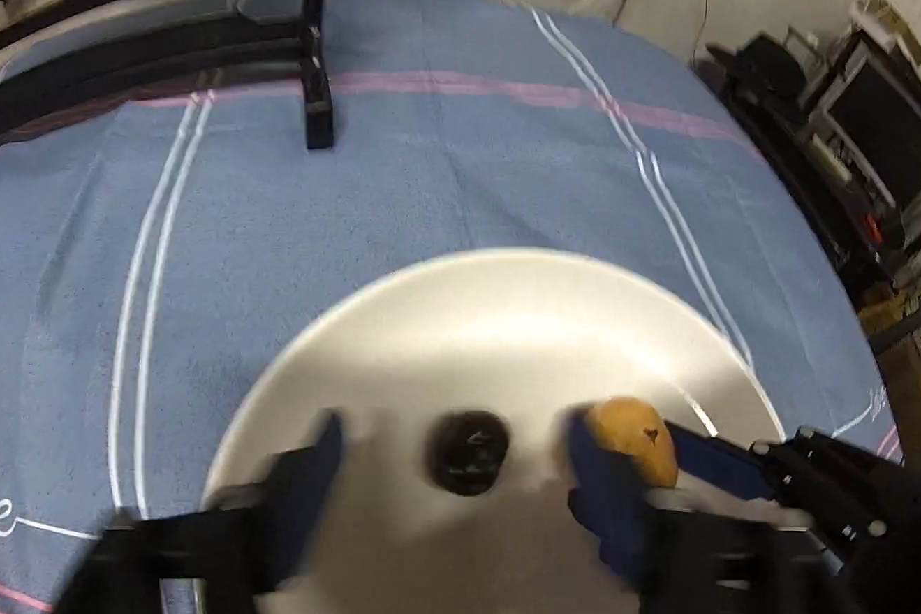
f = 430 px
Give an estimate of the distance between the white plate at <523, 307> and the dark purple fruit at <470, 453>. Round it.
approximately 6 cm
Determine whether the dark purple fruit at <470, 453> is narrower than 7.2 cm. Write 1 for yes and 0 for no.
1
Which object, the table at <454, 153> or the dark purple fruit at <470, 453>, has more distance to the camera?
the table
The table at <454, 153> is how far from the black stand at <314, 70>? Round it.
approximately 10 cm
Say the depth of the black stand at <314, 70>. Round it.
approximately 22 cm
